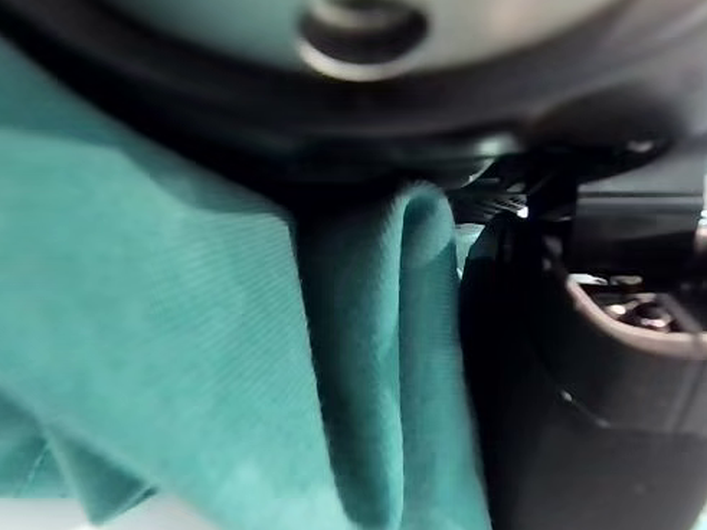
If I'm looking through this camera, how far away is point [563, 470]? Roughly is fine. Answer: About 2 inches.
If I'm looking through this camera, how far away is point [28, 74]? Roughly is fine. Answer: About 2 inches.
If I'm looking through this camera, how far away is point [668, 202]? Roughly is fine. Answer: About 2 inches.
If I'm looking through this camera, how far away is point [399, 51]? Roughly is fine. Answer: About 2 inches.
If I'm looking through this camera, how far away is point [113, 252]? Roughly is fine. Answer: About 2 inches.
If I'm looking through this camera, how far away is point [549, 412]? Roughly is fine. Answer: About 2 inches.
